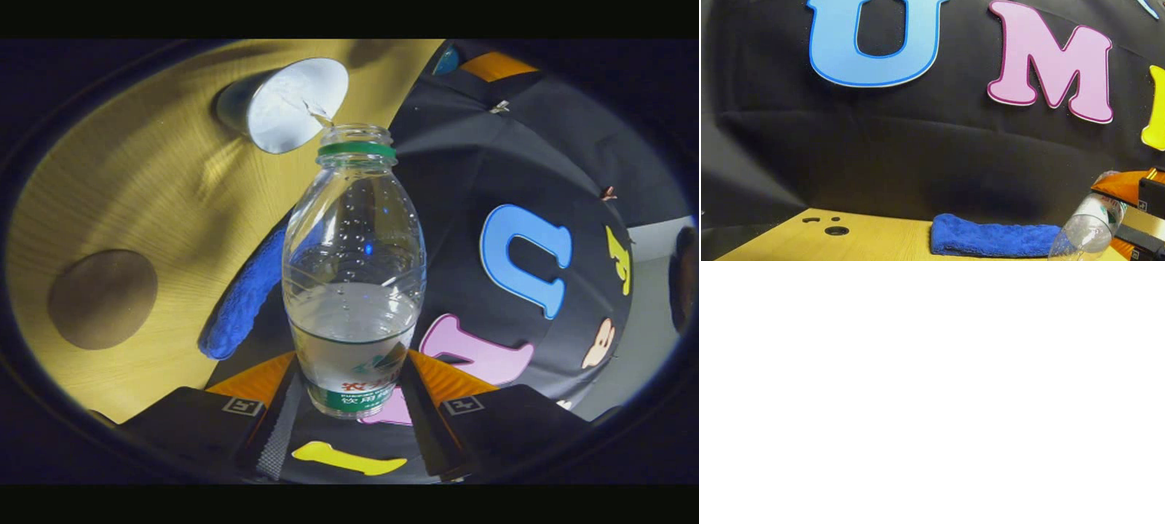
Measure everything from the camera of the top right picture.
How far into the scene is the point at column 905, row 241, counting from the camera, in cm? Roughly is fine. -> 43 cm
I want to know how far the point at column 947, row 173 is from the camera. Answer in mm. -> 524 mm
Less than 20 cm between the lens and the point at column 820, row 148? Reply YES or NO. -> NO
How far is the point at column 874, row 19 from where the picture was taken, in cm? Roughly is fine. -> 47 cm
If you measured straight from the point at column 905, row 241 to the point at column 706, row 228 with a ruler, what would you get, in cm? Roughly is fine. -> 59 cm
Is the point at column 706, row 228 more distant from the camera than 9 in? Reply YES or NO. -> YES
